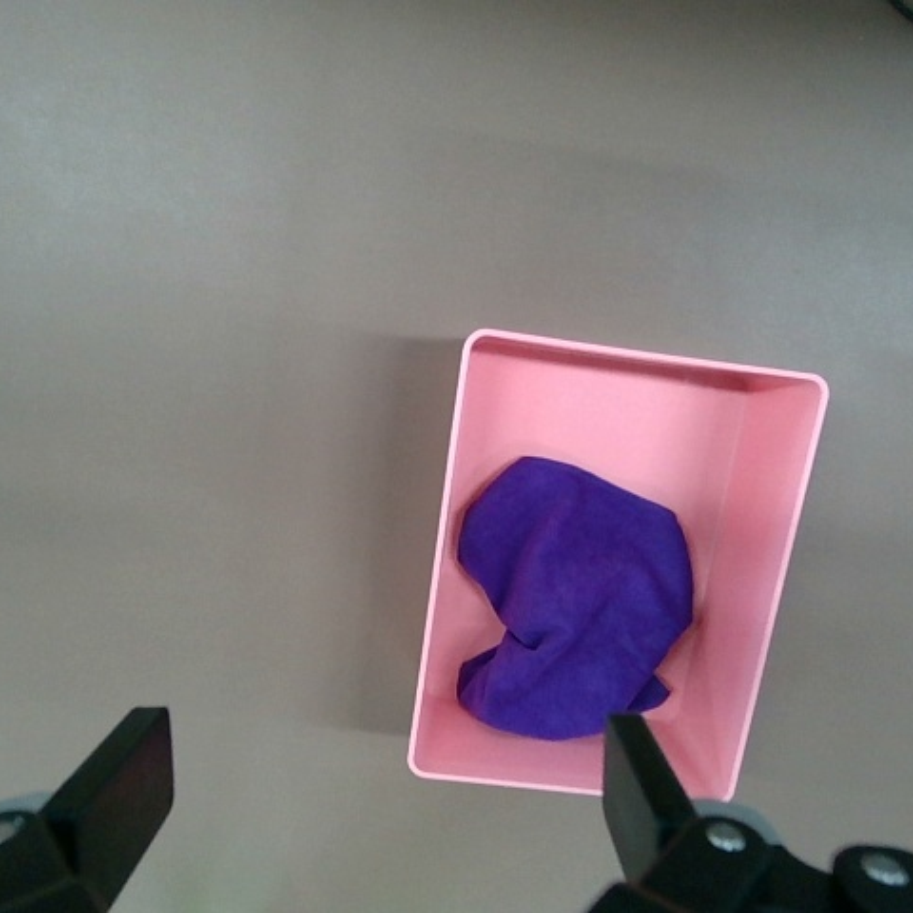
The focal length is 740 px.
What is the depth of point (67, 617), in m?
0.606
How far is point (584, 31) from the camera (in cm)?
52.2
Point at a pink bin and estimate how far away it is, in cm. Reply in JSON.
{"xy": [712, 438], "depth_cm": 58.3}
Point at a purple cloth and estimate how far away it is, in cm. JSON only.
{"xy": [577, 560], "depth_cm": 57.3}
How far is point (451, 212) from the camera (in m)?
0.546
